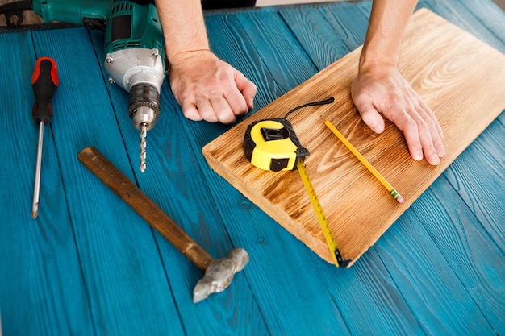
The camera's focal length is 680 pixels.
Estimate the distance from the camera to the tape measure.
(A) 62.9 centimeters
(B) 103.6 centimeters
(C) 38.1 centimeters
B
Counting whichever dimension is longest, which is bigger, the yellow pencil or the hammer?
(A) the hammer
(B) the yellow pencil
A
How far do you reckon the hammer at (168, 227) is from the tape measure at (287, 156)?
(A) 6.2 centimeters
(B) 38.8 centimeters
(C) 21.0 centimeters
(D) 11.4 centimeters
C
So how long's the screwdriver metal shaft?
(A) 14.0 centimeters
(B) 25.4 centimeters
A
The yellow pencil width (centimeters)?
0.8 centimeters
